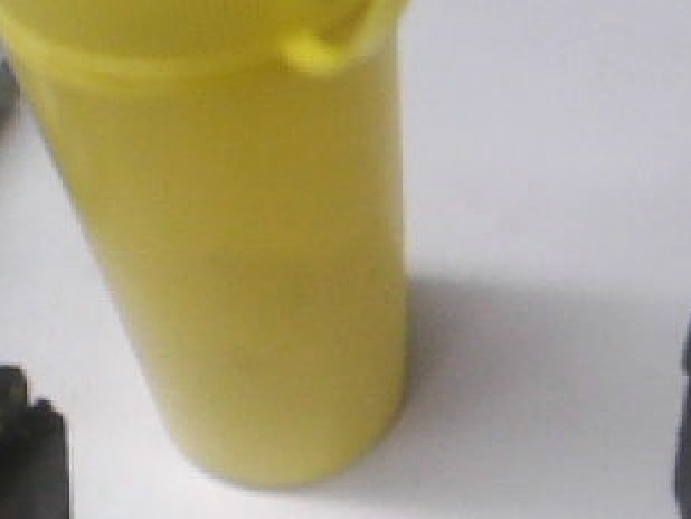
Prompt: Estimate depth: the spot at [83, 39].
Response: 143 millimeters.

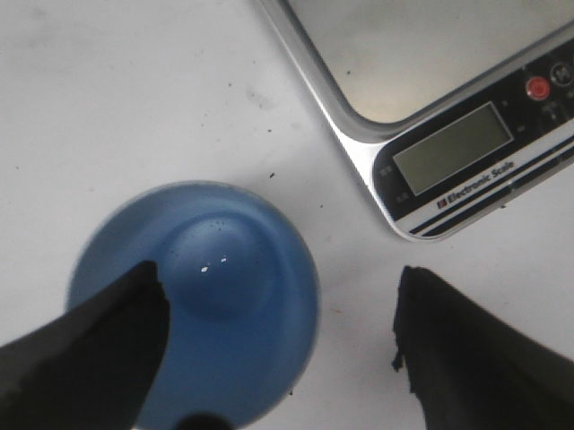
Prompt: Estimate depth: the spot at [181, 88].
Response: 218 millimeters.

